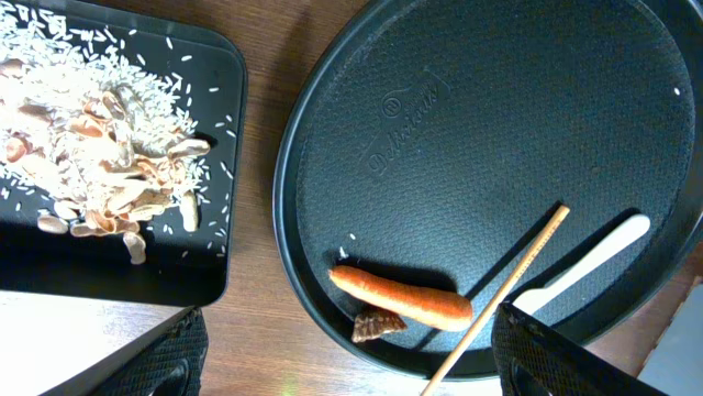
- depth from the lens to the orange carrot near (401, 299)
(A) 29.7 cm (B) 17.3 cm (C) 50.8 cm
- (A) 29.7 cm
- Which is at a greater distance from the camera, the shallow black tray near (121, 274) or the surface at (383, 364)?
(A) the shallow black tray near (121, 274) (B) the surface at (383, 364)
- (B) the surface at (383, 364)
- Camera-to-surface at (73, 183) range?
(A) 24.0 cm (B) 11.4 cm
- (A) 24.0 cm
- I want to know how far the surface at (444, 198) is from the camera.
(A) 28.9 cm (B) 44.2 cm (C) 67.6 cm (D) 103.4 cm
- (A) 28.9 cm
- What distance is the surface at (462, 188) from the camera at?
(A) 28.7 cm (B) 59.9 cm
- (A) 28.7 cm
